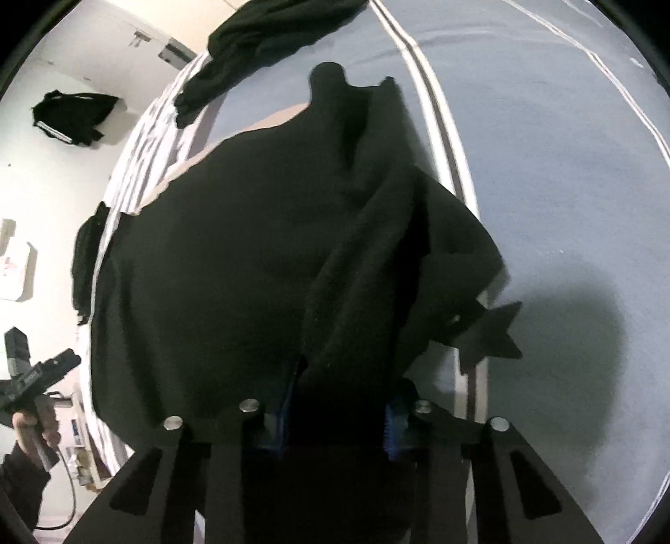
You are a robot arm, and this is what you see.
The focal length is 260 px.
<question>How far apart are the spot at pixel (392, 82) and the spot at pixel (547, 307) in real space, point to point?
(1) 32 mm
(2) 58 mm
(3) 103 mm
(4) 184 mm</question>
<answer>4</answer>
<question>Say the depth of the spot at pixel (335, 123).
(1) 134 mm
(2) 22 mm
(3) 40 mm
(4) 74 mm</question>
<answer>1</answer>
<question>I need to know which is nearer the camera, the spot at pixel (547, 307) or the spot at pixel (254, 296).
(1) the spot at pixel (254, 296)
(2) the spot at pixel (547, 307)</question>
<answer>2</answer>
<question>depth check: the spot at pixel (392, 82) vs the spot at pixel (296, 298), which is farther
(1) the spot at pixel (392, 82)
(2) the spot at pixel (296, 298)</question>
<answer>1</answer>
